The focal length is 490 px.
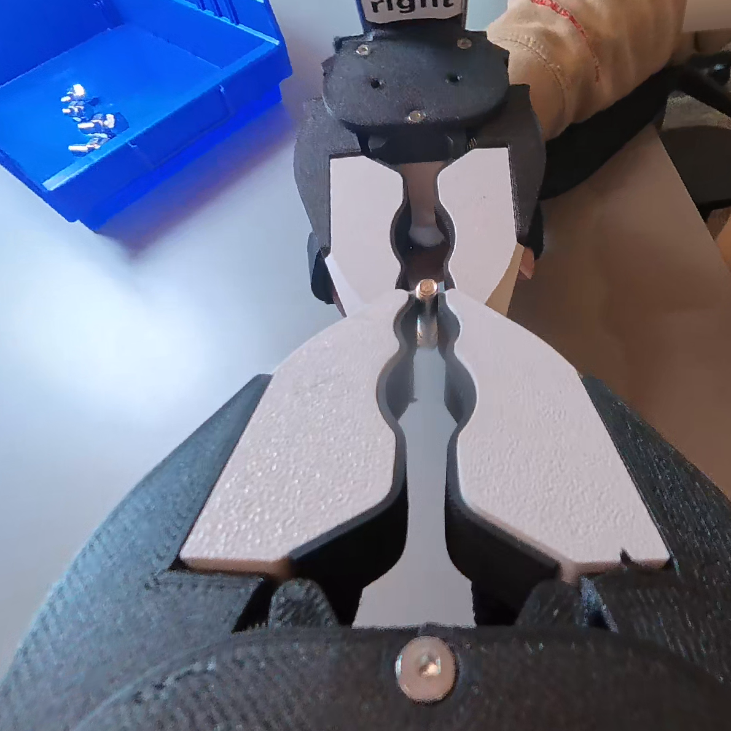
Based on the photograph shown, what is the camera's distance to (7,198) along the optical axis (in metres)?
0.43

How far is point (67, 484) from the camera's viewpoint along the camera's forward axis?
29.1 centimetres

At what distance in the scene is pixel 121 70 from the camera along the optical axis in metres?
0.49

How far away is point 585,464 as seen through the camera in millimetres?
75

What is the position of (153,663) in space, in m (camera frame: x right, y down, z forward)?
(-0.022, 0.032, 0.060)

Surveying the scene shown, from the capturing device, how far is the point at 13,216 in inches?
16.32

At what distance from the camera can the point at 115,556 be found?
0.07 m

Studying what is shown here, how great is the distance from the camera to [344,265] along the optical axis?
0.17 m

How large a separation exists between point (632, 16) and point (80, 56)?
0.52 metres

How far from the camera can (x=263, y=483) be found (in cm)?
7.8

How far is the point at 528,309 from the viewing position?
281mm

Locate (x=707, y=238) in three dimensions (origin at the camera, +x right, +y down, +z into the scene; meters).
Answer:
(0.213, -0.080, 0.275)

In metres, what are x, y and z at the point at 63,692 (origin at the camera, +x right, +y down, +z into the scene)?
(-0.030, 0.033, 0.059)
